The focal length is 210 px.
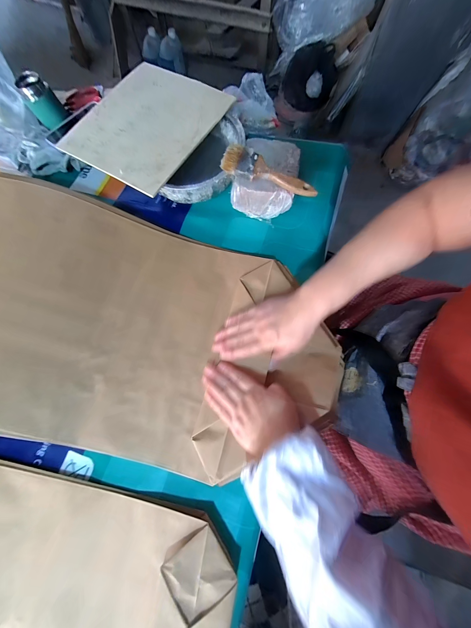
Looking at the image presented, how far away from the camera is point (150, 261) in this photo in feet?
1.270

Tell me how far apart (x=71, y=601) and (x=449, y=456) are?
0.483 metres

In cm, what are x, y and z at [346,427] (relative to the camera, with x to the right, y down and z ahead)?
(17.2, 17.7, 33.0)

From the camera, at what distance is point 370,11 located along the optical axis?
1174 millimetres

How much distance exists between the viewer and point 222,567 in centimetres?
27.5

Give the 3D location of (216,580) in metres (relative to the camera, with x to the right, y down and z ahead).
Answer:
(-0.024, 0.337, 0.270)

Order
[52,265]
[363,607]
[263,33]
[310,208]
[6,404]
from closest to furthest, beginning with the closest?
[363,607] < [6,404] < [52,265] < [310,208] < [263,33]

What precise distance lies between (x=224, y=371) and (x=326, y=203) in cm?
40.7

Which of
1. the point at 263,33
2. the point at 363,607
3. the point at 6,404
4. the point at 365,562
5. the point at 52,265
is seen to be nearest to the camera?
the point at 363,607

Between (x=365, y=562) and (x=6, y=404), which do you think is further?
(x=6, y=404)

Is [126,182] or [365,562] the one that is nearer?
[365,562]

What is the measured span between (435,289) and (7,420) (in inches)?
27.32

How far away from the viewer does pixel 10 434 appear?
0.278 m

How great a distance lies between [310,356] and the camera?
0.336 metres

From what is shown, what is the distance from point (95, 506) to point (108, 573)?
0.082 m

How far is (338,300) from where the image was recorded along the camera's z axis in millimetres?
294

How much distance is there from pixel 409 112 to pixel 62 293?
5.347 ft

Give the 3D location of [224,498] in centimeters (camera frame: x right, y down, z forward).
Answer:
(-1.7, 28.0, 32.4)

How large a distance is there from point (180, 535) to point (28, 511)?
230 mm

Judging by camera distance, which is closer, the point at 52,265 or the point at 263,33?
the point at 52,265

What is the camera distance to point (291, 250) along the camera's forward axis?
42.5 centimetres

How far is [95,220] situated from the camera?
0.380m

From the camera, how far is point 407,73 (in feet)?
2.925
